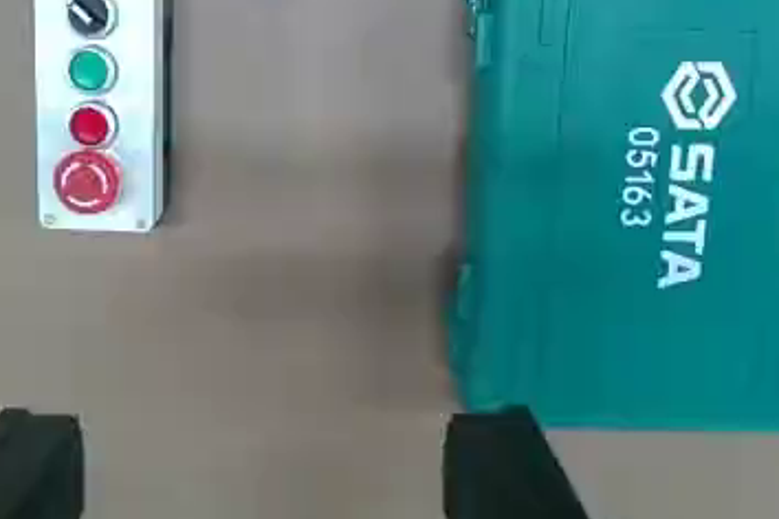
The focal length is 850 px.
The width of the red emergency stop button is 4 cm.
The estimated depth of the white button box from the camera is 51 cm.
